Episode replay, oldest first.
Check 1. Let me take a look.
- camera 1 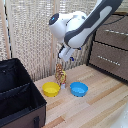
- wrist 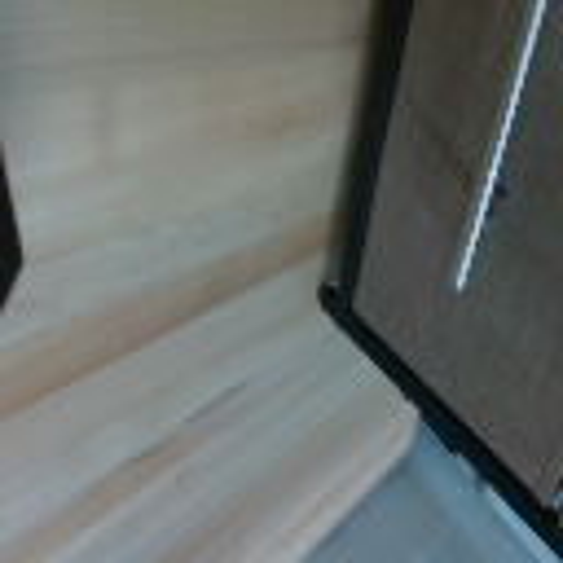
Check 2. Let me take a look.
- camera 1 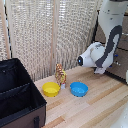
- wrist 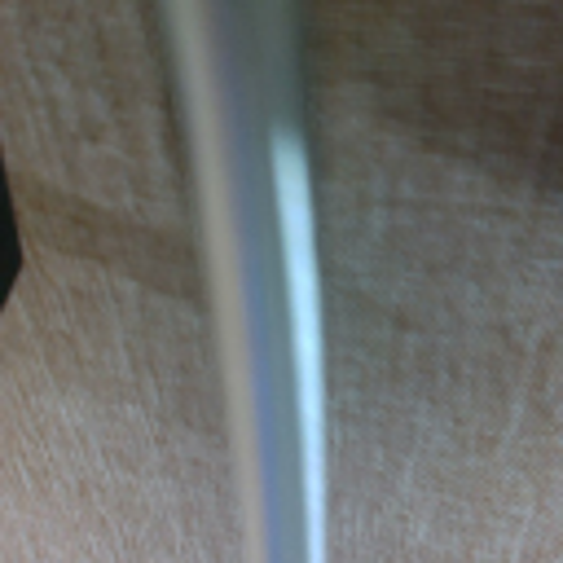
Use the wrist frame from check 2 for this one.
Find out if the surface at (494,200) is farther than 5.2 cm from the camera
yep

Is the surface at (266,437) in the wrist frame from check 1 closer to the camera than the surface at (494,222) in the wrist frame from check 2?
nope

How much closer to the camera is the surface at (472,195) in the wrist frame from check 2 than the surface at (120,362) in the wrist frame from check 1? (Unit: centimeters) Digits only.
34

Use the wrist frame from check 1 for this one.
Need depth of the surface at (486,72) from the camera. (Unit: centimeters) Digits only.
38

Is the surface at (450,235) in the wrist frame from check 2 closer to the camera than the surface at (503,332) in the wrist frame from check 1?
yep

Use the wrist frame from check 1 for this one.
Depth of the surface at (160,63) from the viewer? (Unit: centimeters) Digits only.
36

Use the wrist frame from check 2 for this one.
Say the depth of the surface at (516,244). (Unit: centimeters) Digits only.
9

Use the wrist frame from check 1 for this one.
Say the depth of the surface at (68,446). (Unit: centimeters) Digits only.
42

